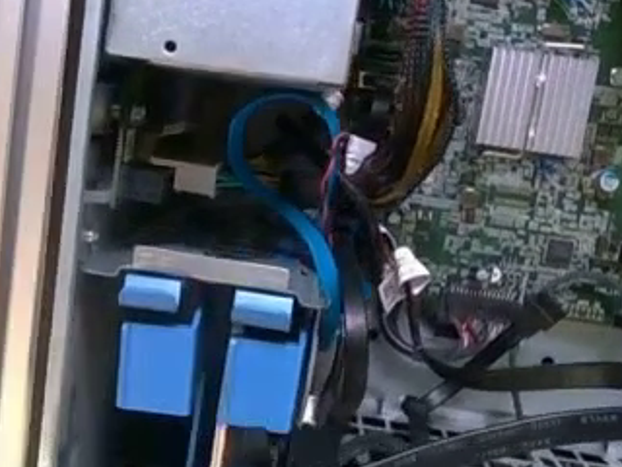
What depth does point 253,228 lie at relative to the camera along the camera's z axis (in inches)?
10.05

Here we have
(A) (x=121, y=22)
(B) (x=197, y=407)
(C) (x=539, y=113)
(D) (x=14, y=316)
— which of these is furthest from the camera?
(D) (x=14, y=316)

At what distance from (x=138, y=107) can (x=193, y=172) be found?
0.132ft

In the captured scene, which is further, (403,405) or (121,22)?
(403,405)

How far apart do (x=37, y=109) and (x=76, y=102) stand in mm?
184

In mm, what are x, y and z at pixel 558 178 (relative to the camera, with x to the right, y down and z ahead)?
(105, -24, 343)

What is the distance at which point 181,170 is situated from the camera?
0.253 m

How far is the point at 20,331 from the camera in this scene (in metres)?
0.373

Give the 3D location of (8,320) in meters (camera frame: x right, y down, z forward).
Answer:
(-0.152, 0.044, 0.372)

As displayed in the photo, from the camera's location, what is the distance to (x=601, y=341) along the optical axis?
0.370 metres

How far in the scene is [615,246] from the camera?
0.349 metres

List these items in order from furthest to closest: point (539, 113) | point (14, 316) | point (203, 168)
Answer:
point (14, 316)
point (539, 113)
point (203, 168)

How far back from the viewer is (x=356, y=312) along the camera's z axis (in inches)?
9.91

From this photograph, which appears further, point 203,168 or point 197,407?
point 203,168

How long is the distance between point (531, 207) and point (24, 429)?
0.881 feet

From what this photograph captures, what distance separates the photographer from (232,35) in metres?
0.192

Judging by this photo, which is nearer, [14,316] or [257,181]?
[257,181]

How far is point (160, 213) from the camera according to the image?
251 mm

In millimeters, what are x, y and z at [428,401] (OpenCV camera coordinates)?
(51, 74, 350)

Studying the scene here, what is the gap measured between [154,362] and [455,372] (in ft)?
0.584

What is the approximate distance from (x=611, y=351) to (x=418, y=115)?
0.173m

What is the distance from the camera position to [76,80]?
0.619ft

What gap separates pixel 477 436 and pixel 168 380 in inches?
3.33
